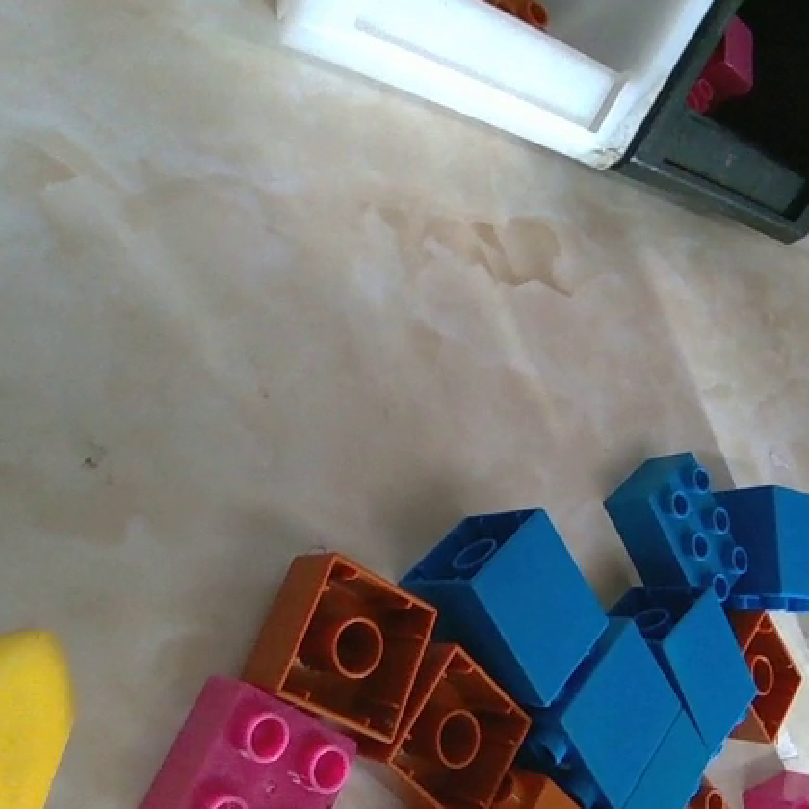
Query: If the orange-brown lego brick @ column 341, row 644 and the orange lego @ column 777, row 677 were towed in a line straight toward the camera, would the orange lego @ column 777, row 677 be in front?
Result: No
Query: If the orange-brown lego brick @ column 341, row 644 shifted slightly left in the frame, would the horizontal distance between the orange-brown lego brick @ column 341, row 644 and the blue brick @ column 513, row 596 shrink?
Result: No
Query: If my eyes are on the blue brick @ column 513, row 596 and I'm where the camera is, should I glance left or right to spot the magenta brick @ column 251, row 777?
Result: Left
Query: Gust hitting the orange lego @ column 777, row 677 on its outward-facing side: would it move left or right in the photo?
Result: Left
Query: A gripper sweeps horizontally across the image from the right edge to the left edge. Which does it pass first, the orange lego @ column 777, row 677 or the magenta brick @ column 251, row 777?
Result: The orange lego
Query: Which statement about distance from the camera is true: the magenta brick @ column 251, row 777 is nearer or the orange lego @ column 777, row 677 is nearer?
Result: The magenta brick is nearer
